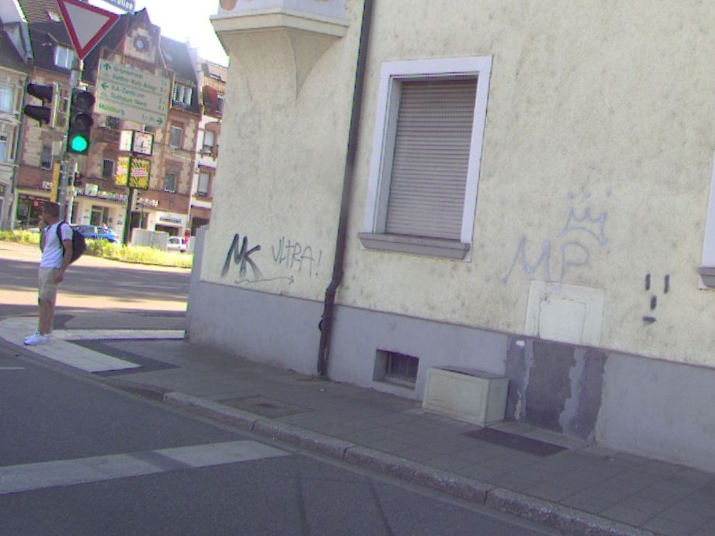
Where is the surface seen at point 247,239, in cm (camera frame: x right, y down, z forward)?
(-134, -34, 1033)

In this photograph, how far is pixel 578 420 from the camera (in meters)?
7.00

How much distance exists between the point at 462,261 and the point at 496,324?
2.51ft

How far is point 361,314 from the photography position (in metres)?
8.98

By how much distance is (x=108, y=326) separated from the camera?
1263 cm

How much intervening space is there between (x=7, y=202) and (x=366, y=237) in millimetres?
56962

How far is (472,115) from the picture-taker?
836cm

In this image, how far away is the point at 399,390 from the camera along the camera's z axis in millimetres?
8489

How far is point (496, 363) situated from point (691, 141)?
2808 millimetres

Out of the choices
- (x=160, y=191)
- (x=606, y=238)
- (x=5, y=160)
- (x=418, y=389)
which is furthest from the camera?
(x=160, y=191)

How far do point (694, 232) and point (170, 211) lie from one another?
65.7 m

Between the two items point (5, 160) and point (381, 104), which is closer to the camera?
point (381, 104)

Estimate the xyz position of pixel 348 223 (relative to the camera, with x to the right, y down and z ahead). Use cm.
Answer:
(-8, -49, 919)

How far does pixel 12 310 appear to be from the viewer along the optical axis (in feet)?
46.3

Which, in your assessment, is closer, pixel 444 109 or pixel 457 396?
pixel 457 396

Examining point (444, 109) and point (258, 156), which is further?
point (258, 156)

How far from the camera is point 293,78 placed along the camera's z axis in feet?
32.6

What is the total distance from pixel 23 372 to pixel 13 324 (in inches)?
149

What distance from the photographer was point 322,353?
359 inches

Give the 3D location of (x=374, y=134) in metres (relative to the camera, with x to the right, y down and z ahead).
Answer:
(0.21, -1.48, 9.11)

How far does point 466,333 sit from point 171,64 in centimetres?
6776

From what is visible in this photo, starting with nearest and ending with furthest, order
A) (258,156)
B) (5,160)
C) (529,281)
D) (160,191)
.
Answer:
(529,281) → (258,156) → (5,160) → (160,191)

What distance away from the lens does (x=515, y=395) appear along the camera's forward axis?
751 centimetres
